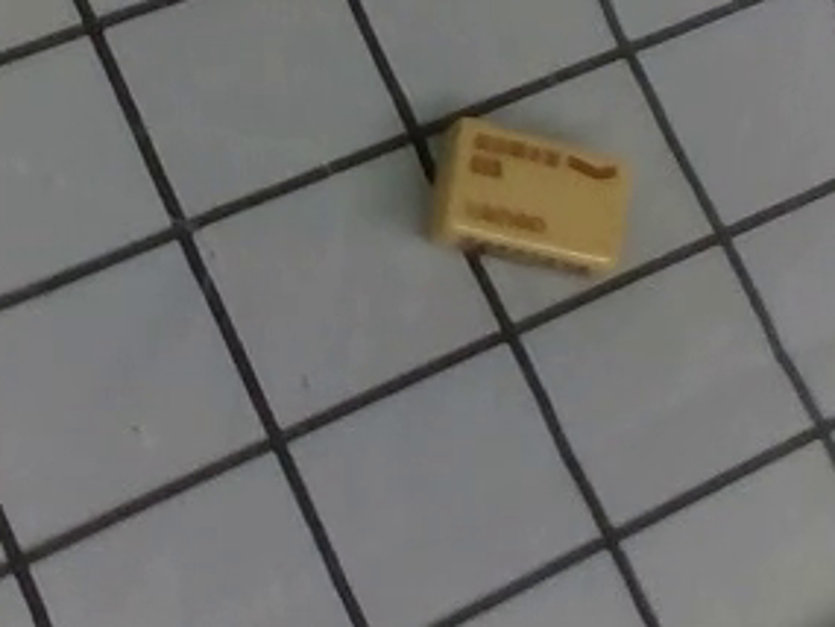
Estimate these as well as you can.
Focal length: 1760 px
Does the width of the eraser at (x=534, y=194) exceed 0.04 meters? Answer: no
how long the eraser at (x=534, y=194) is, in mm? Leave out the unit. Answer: 37
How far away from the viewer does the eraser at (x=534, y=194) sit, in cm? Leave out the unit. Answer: 32.7
